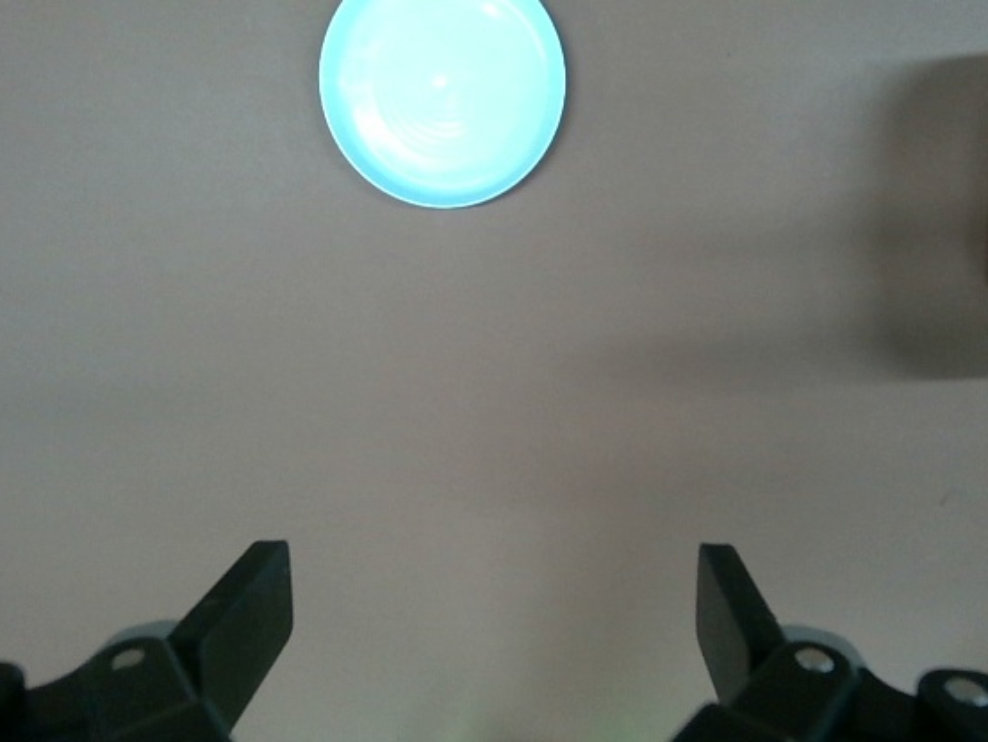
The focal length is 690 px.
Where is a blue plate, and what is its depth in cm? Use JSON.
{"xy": [443, 74], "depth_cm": 52.9}
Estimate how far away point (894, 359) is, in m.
0.57
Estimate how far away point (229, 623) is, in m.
0.12
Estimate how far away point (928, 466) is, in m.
0.59
